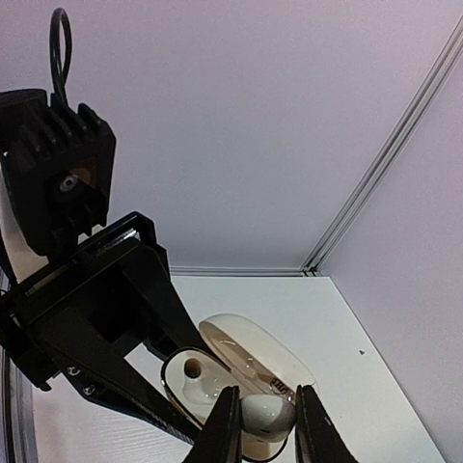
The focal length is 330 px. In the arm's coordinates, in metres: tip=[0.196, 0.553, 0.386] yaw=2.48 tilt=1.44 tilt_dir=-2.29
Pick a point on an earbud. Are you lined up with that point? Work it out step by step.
Earbud: pixel (268, 415)
Spot straight below the gripper: (266, 400)
Error right in the picture ≈ -0.003 m
Error up in the picture ≈ -0.010 m
Picture right, in the arm's axes = (cos(yaw), sin(yaw)) = (cos(2.48), sin(2.48)) = (-0.789, 0.614)
Picture up, in the arm's axes = (-sin(yaw), cos(yaw)) = (-0.614, -0.789)
Move = error right · picture right + error up · picture up = -0.003 · (-0.789, 0.614) + (-0.010) · (-0.614, -0.789) = (0.009, 0.006) m
Target = tip + move = (0.196, 0.553) + (0.009, 0.006) = (0.205, 0.559) m
Distance to move = √(0.009² + 0.006²) = 0.011 m
Lined up (within 0.02 m)? 0.011 < 0.02, so yes
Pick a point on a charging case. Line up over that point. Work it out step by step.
Charging case: pixel (258, 366)
Spot straight below the gripper: (266, 400)
Error right in the picture ≈ -0.001 m
Error up in the picture ≈ 0.014 m
Picture right, in the arm's axes = (cos(yaw), sin(yaw)) = (cos(2.48), sin(2.48)) = (-0.789, 0.614)
Picture up, in the arm's axes = (-sin(yaw), cos(yaw)) = (-0.614, -0.789)
Move = error right · picture right + error up · picture up = -0.001 · (-0.789, 0.614) + 0.014 · (-0.614, -0.789) = (-0.008, -0.012) m
Target = tip + move = (0.196, 0.553) + (-0.008, -0.012) = (0.188, 0.541) m
Distance to move = √((-0.008)² + (-0.012)²) = 0.014 m
Already lined up (within 0.02 m)? 0.014 < 0.02, so yes
